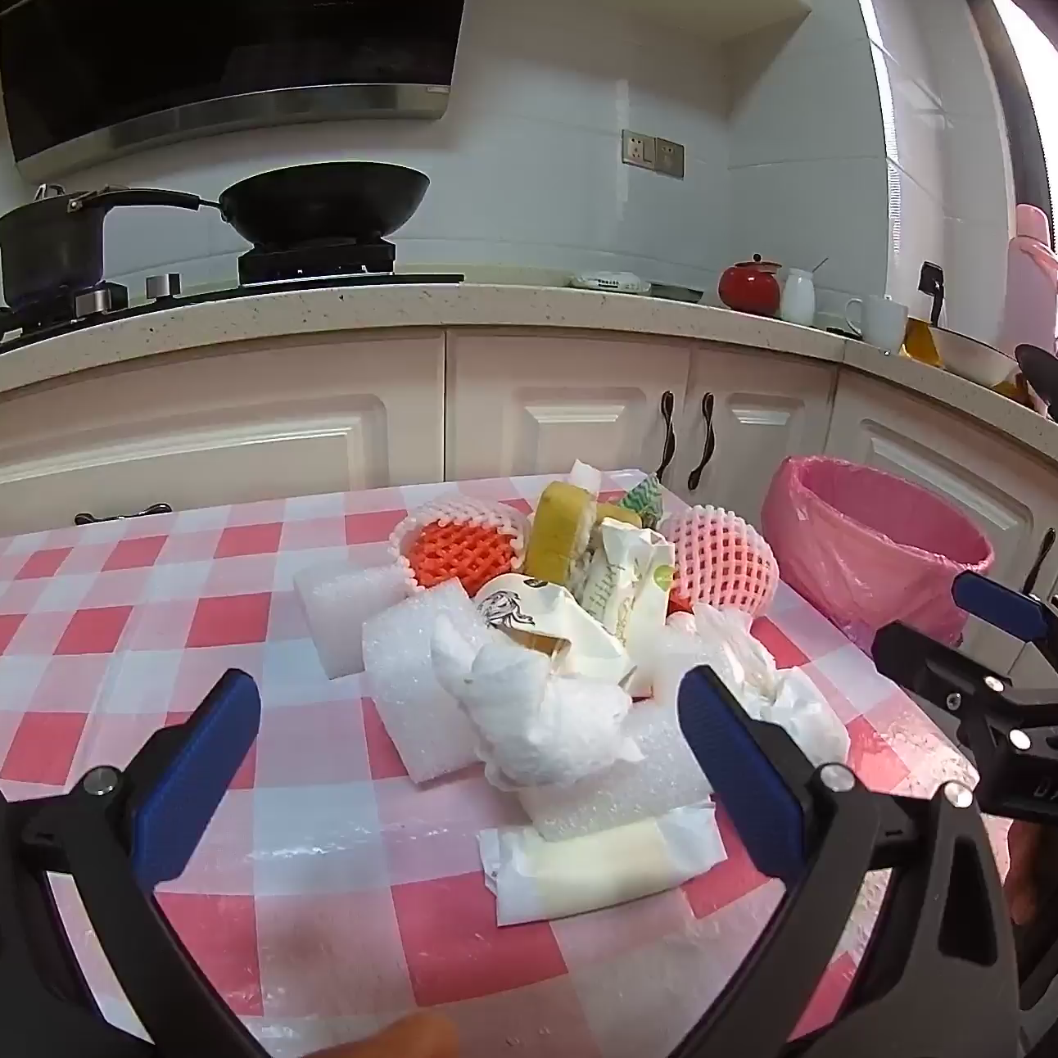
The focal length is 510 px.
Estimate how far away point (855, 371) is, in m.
0.550
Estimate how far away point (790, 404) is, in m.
0.599
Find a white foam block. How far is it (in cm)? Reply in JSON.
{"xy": [428, 727], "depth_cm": 18.2}
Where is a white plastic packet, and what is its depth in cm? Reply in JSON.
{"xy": [537, 879], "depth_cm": 14.8}
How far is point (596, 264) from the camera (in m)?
0.994
